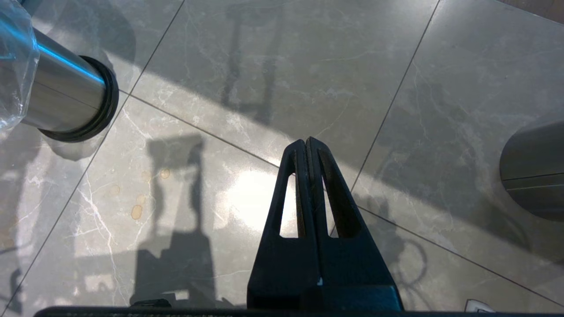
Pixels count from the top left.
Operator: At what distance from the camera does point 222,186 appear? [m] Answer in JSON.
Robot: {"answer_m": 0.653}
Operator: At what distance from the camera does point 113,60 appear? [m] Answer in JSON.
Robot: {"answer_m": 0.715}
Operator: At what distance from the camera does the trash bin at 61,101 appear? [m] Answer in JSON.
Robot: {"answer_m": 0.578}
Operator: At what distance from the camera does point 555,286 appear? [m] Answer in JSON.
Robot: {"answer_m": 0.574}
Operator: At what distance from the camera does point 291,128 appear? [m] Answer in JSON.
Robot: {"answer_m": 0.659}
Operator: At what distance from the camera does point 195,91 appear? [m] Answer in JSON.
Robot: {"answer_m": 0.689}
